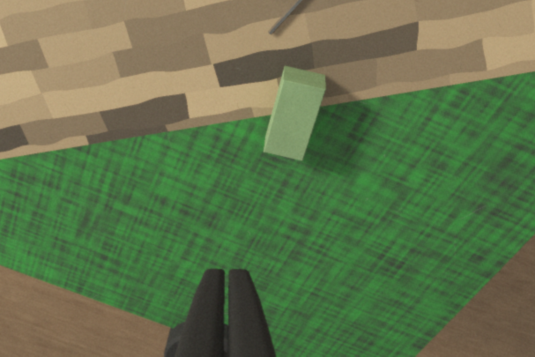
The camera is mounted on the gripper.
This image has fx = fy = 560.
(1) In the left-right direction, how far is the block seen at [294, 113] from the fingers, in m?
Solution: right by 0.047
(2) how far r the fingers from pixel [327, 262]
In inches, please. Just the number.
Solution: 15.3
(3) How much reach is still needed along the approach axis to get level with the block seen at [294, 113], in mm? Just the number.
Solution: 254
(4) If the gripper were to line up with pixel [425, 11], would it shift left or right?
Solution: right
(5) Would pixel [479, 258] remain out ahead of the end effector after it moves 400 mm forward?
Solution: no
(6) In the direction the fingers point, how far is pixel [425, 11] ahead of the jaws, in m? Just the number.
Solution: 0.269
